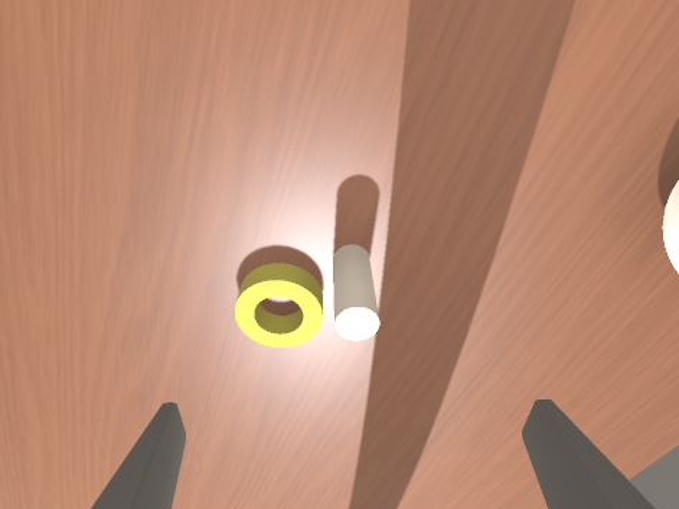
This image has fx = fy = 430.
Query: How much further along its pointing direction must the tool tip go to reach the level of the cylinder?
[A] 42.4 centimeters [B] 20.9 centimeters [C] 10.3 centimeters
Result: C
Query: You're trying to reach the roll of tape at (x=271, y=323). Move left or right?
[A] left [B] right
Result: A
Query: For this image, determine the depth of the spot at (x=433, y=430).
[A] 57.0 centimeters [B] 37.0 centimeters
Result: B
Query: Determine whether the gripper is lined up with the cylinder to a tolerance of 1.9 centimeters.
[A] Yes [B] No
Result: B
